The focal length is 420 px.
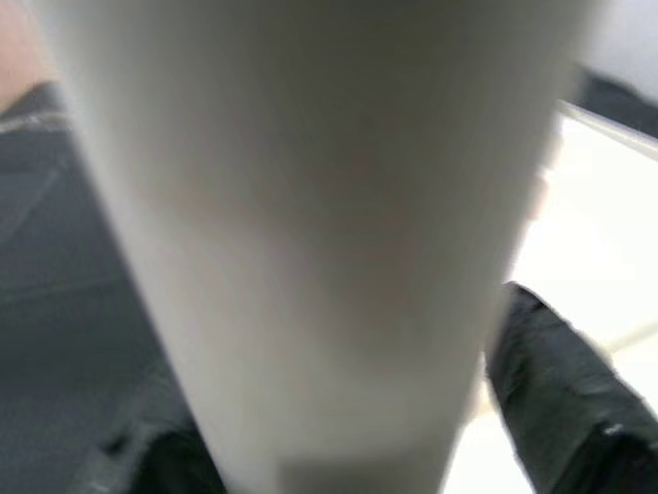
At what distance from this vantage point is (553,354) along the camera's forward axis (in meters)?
0.071

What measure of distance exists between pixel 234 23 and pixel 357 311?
3.4cm

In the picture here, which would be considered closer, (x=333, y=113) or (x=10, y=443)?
(x=333, y=113)

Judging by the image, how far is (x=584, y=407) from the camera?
0.207 ft

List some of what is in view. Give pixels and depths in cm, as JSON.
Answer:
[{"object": "leg", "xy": [309, 206], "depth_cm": 4.5}]

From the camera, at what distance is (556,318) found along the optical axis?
0.253ft

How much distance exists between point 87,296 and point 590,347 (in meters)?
0.274

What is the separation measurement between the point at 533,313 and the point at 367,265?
0.157 feet

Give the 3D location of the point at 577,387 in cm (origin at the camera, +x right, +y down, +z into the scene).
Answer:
(3.9, 2.3, 6.5)

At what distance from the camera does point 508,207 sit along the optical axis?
0.056 m

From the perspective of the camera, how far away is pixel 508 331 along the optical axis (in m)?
0.078

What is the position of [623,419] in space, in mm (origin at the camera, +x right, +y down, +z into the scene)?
(43, 26, 60)

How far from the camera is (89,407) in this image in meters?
0.199

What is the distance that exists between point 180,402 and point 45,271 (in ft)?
0.919

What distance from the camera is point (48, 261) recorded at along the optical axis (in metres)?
0.290

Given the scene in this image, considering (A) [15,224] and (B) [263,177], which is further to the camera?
(A) [15,224]

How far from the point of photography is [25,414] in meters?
0.199

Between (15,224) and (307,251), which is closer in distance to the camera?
(307,251)
